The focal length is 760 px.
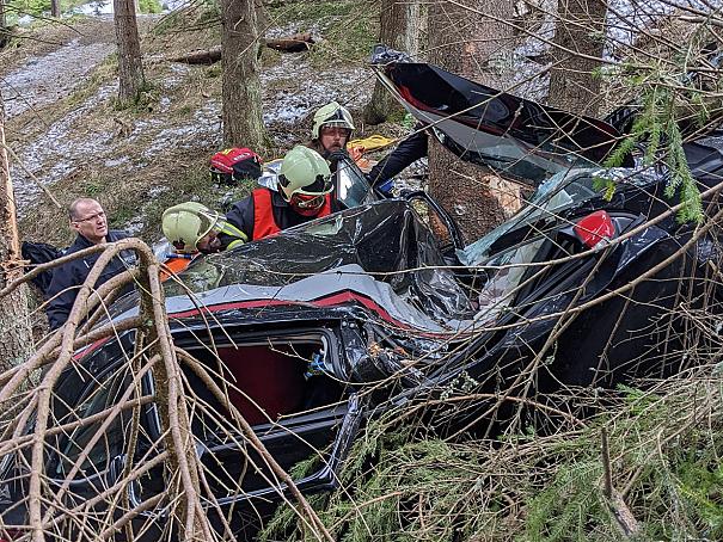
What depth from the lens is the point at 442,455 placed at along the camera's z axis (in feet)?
10.8

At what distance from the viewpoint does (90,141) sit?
40.2 ft

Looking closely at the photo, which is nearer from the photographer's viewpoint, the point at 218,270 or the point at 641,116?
the point at 641,116

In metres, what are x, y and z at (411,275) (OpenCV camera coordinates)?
(0.30, 0.02, 4.51)

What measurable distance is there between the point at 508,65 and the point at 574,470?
3.73 metres

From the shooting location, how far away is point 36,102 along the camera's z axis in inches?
620

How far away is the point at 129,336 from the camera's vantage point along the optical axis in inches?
131

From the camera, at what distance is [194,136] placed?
455 inches

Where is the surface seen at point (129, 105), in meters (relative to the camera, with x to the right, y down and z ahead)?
(-3.96, -2.83, 13.01)

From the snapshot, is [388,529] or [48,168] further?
[48,168]

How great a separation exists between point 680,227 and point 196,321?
7.27 ft

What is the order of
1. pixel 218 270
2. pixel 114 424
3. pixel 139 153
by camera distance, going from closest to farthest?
pixel 114 424 → pixel 218 270 → pixel 139 153

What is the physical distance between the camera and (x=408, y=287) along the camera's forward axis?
4.38 metres

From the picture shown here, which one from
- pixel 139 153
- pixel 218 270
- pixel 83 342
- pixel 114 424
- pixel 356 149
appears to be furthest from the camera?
pixel 139 153

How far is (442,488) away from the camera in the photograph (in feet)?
10.3

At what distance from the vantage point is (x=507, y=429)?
3.42m

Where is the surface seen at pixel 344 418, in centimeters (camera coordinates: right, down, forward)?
(-8, 67, 344)

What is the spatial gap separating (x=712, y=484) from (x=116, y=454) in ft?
7.46

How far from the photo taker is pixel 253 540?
11.3 feet

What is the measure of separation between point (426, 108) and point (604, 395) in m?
1.81

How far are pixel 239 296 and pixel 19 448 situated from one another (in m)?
2.21

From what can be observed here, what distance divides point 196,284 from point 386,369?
40.2 inches
